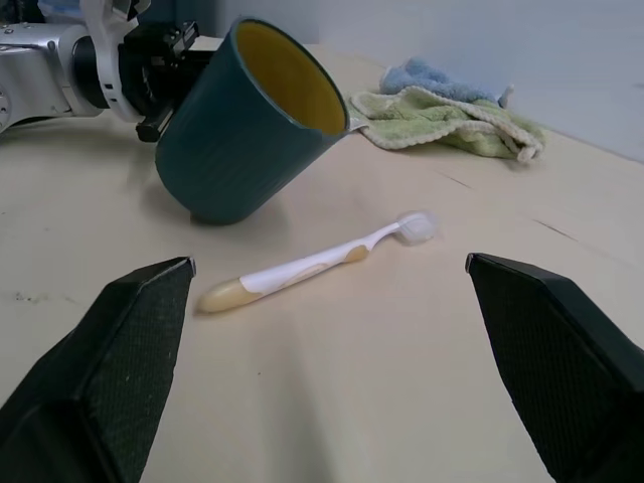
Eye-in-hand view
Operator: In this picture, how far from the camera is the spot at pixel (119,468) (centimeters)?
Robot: 6.1 centimeters
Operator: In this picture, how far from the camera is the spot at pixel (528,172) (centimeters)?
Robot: 43.0 centimeters
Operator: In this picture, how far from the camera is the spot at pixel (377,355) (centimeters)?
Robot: 18.9 centimeters
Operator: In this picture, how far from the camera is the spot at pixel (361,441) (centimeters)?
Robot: 15.3 centimeters
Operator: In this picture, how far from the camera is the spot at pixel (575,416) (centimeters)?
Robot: 6.3 centimeters
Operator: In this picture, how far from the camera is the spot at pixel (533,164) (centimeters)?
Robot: 45.3 centimeters
